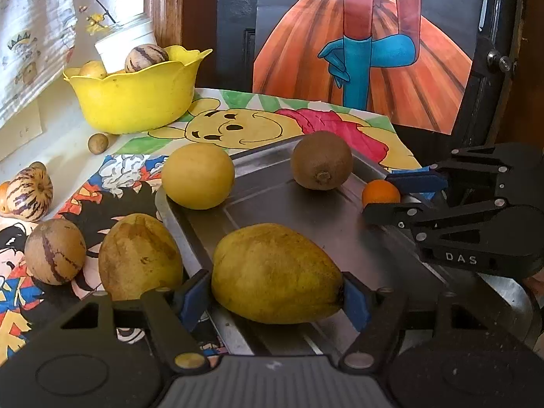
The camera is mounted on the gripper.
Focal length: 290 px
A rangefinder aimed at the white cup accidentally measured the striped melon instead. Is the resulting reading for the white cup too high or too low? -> Too low
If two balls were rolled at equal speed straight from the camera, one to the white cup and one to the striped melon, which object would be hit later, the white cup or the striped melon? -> The white cup
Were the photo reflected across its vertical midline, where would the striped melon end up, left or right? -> Right
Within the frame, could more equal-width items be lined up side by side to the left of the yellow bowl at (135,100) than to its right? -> No
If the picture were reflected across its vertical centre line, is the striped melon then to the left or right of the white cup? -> Right
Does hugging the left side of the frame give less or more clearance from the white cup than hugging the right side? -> Less
